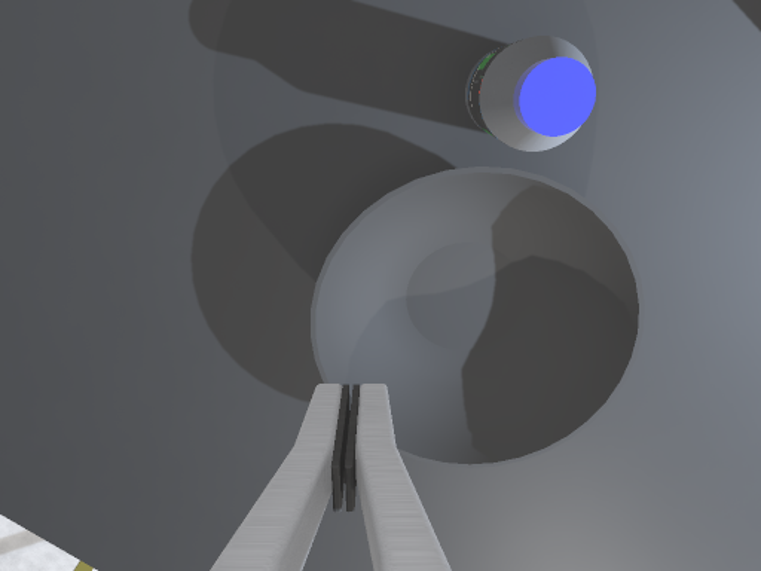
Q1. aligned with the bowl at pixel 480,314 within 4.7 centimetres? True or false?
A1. false

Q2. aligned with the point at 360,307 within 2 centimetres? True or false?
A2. false

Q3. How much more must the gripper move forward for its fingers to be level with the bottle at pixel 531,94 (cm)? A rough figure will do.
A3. Around 10 centimetres to go.

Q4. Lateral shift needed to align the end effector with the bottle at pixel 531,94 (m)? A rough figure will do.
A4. About 0.07 metres to the right.

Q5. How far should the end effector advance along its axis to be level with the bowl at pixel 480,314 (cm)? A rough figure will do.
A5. It's 21 centimetres.

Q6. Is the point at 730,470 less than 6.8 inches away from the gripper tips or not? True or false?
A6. false

